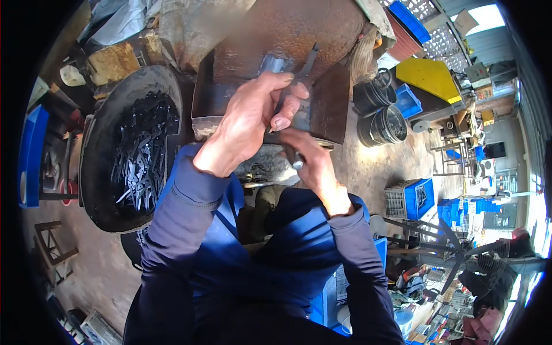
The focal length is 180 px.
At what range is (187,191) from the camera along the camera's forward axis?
0.190 m

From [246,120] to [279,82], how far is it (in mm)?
55

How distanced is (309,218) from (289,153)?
176 millimetres

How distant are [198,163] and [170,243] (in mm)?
124

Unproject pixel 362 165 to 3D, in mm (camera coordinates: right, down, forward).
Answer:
(758, -135, 1735)

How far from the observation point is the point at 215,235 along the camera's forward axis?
283mm

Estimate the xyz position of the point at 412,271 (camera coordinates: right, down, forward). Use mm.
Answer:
(1344, 1013, 1370)

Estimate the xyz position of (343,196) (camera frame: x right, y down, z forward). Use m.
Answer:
(0.110, 0.037, 0.348)

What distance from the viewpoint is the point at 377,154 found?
1.876 meters

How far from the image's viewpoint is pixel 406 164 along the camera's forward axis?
216.3cm

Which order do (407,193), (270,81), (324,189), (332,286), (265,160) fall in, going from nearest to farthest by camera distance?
(270,81) → (324,189) → (265,160) → (332,286) → (407,193)

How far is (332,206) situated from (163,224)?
0.298m

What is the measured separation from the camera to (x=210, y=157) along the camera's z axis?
0.616 ft

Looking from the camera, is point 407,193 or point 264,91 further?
point 407,193

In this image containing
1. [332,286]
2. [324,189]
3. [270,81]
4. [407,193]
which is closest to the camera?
[270,81]

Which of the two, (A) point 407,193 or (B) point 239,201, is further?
(A) point 407,193

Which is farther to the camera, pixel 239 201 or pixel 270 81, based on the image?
pixel 239 201

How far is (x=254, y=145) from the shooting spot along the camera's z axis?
22.2cm

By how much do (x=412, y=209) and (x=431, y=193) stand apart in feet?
1.727

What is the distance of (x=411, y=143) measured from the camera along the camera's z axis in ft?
7.593

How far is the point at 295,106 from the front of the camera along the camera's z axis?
20.3 centimetres

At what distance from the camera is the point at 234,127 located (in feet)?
0.569

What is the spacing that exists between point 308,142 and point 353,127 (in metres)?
1.601
